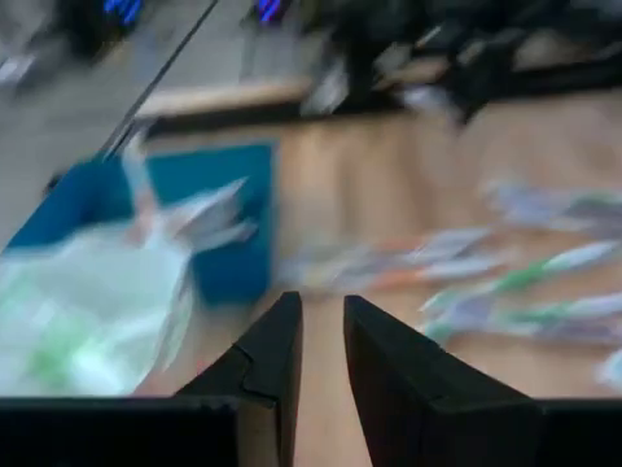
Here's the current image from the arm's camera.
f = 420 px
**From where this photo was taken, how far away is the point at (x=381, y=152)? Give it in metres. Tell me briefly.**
Along the camera's viewing axis, the point at (x=381, y=152) is 0.545 m out.

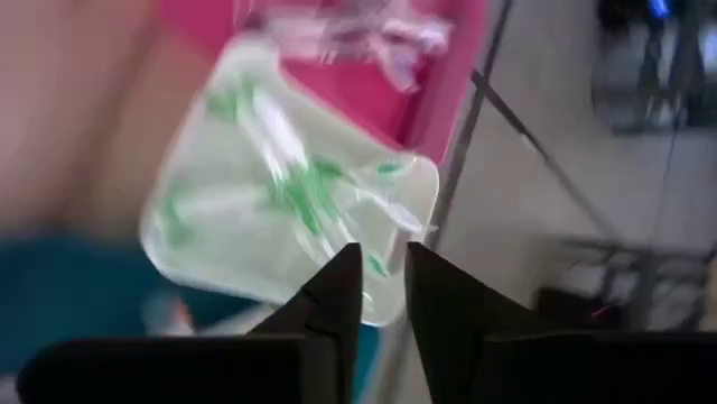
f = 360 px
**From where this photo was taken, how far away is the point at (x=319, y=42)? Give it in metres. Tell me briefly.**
Along the camera's viewing axis, the point at (x=319, y=42) is 0.300 m out.

